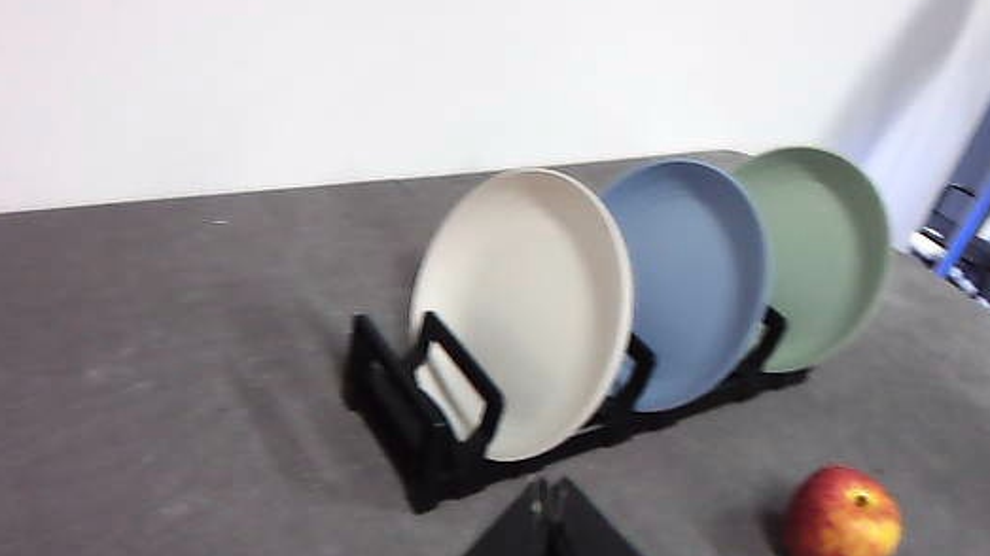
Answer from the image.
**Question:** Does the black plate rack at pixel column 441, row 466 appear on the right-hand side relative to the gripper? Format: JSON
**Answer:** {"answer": false}

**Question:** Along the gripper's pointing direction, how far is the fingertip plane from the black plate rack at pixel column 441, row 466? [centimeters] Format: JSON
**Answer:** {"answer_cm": 37.8}

